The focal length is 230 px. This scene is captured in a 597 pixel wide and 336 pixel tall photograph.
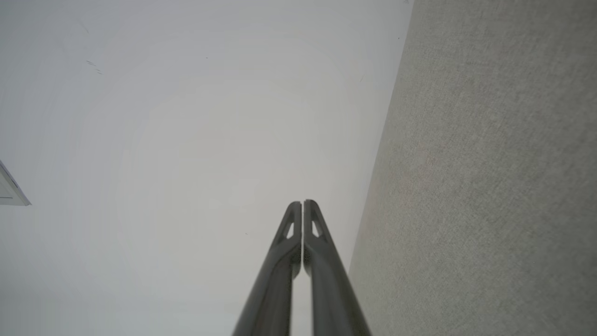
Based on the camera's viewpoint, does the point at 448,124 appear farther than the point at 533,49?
Yes

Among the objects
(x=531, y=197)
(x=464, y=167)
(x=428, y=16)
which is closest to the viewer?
(x=531, y=197)

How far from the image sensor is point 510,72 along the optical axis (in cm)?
14.6

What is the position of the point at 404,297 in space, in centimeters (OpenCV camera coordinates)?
(12.9, 16.0, 27.4)

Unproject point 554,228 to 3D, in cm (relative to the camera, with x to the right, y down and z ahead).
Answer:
(14.0, 3.4, 11.7)

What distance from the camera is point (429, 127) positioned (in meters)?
0.239

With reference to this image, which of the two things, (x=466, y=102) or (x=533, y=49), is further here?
(x=466, y=102)

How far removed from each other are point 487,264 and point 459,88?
0.142 metres

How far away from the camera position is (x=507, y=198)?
0.146m

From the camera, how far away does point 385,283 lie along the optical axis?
0.333 meters

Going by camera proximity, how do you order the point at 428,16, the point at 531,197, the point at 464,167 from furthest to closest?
the point at 428,16
the point at 464,167
the point at 531,197

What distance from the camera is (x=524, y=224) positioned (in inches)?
5.28

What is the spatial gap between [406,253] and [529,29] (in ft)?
0.775

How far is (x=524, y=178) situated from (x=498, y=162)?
0.021 m

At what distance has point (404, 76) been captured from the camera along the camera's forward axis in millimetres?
314

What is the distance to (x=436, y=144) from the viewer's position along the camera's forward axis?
0.225 m

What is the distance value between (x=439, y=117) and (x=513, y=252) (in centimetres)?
13.1

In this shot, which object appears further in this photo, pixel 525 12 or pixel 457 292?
pixel 457 292

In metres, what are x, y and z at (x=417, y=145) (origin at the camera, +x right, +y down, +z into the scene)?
(0.136, -0.023, 0.259)

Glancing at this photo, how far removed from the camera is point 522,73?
138 millimetres

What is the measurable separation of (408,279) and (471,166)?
15.9 cm

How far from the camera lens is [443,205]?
0.683 feet

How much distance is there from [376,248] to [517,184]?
26.9 centimetres
